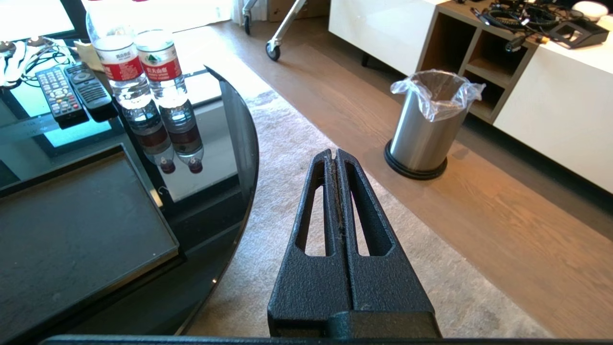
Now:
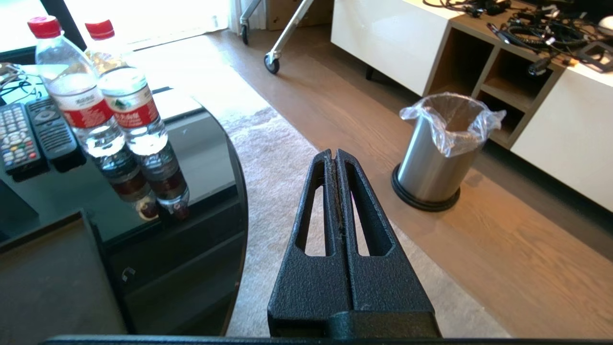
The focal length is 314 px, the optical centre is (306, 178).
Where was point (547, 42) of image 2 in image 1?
[522, 23]
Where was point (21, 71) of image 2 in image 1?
[55, 43]
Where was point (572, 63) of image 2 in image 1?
[543, 41]
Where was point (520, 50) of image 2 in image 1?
[499, 31]
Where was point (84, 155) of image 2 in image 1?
[116, 108]
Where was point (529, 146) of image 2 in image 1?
[510, 121]
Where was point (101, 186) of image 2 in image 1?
[136, 128]
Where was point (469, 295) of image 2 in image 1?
[452, 248]
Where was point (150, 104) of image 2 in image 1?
[176, 61]
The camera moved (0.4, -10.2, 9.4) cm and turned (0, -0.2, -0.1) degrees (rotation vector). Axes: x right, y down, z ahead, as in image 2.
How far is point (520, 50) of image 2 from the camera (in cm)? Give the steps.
Match in image 1: (499, 31)
Lens distortion: small
Without the rotation = (499, 31) rotated by (0, 0.2, 0.1) degrees = (501, 31)
Parallax in x = 501 - 520 = -19 px
Pixels from centre = 501 - 306 = 195 px
Depth = (focal length * move right - pixels from centre * move ahead) / parallax = (314 * 0.4 - 195 * 9.4) / (-19) = (125.6 - 1833) / (-19) = -1707.4 / (-19) = 89.9 cm
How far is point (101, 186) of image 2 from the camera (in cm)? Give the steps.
Match in image 1: (136, 128)
Lens distortion: small
Without the rotation = (136, 128) rotated by (0, 0.2, 0.1) degrees = (138, 128)
Parallax in y = 128 - 186 = -58 px
Pixels from centre = 128 - 178 = -50 px
Depth = (focal length * move down - pixels from centre * move ahead) / parallax = (314 * (-10.2) - (-50) * 9.4) / (-58) = (-3202.8 - (-470)) / (-58) = -2732.8 / (-58) = 47.1 cm
